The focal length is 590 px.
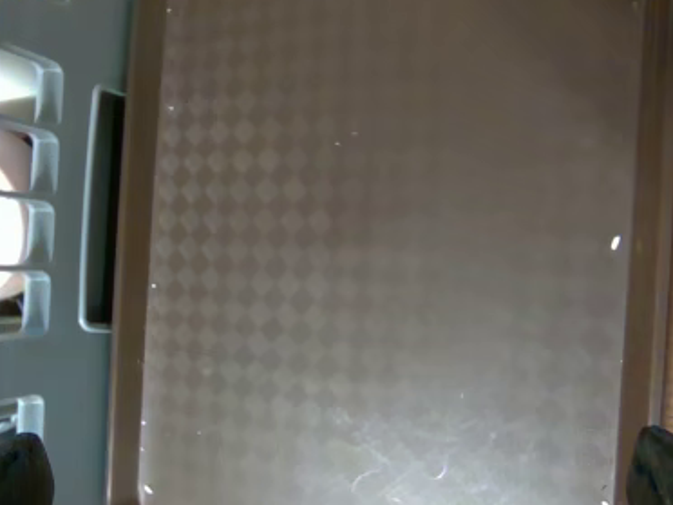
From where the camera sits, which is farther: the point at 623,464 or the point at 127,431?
the point at 127,431

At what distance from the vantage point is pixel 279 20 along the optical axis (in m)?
0.341

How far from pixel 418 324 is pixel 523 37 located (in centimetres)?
15.0

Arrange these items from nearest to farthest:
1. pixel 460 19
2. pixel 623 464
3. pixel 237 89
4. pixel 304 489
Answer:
pixel 623 464 < pixel 460 19 < pixel 304 489 < pixel 237 89

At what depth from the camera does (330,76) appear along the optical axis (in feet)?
1.073

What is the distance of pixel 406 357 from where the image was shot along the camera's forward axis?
0.994ft

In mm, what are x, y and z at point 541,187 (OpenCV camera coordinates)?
(97, -31, 280)

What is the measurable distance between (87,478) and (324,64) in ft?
0.940

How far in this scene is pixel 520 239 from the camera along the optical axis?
0.284 meters

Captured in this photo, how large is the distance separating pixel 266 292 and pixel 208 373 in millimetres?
63

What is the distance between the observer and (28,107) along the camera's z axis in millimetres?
326

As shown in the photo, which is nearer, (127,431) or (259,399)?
(259,399)

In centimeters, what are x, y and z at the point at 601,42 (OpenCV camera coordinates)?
(12.2, -9.6, 27.3)

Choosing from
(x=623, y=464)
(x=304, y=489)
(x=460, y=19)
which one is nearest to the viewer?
(x=623, y=464)

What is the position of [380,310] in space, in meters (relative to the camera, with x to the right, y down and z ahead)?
(0.023, 0.031, 0.309)

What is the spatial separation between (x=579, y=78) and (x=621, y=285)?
0.097 m

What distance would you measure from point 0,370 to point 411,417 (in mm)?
218

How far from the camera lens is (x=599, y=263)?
0.269 meters

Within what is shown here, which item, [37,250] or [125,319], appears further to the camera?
[125,319]

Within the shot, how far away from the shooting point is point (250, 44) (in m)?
0.348

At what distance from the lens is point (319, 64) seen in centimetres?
33.0

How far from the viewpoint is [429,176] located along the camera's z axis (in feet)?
0.992

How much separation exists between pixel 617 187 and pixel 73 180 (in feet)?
0.956
